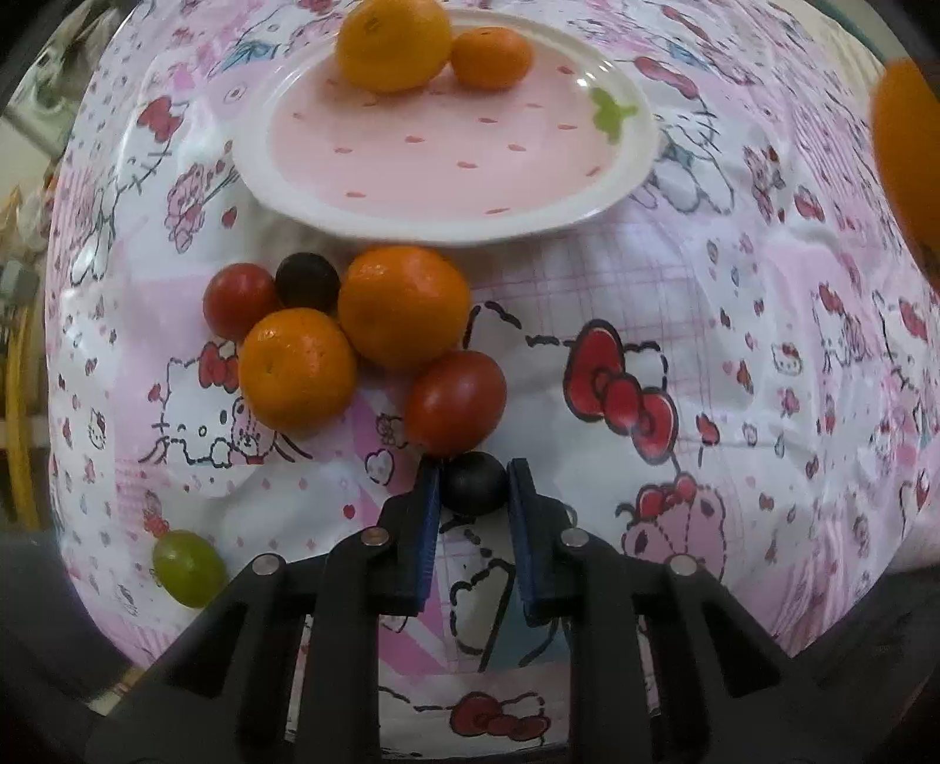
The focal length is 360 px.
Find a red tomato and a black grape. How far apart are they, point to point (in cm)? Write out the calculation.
Red tomato: pixel (457, 401), depth ≈ 10.9 cm
Black grape: pixel (473, 482), depth ≈ 10.9 cm
Difference across the image ≈ 2.6 cm
Depth difference = 10.9 − 10.9 = 0.0 cm
Total distance = √(difference across the image² + depth difference²) = √(2.6² + 0.0²) = 2.6 cm
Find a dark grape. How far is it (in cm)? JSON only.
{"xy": [307, 282], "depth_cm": 11.5}
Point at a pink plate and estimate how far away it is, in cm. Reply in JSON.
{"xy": [446, 158], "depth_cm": 14.1}
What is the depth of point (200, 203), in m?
0.124
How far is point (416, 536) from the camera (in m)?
0.080
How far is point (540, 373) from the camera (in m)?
0.128
